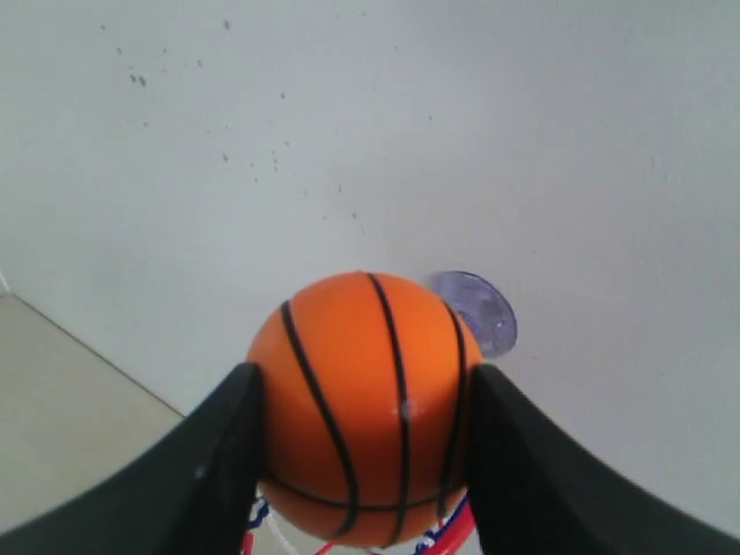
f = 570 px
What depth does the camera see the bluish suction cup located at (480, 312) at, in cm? Seen from the camera, the bluish suction cup located at (480, 312) lies at a depth of 23 cm.
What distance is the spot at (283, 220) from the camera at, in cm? From where the picture was taken, the spot at (283, 220) is about 29 cm away.
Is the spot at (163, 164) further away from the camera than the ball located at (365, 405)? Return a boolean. True
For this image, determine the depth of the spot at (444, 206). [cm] The spot at (444, 206) is at a depth of 22 cm.
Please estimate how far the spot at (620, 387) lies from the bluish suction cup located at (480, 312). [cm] Straight-line distance, the spot at (620, 387) to the bluish suction cup located at (480, 312): 6 cm.
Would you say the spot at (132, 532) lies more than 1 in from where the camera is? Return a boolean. True
